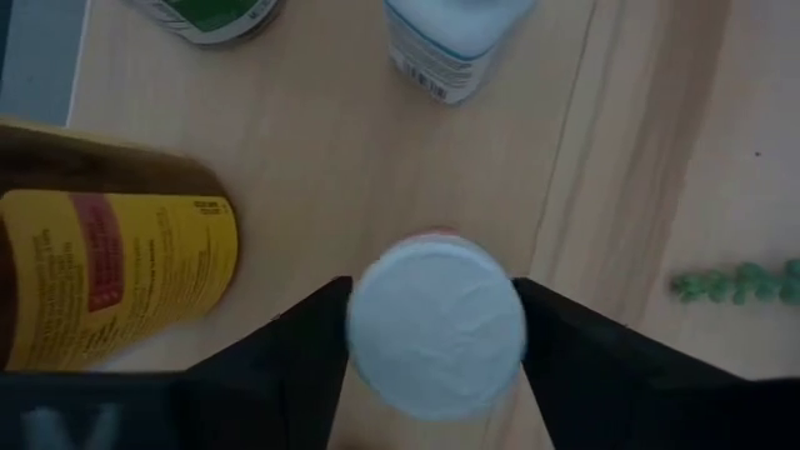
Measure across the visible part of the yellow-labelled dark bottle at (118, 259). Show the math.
True size ≈ 5.6 cm
Edges: (118, 146), (118, 348)
Size in pixels = 348 − 146 = 202 px
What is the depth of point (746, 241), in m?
0.195
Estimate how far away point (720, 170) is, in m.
0.194
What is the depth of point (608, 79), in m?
0.193
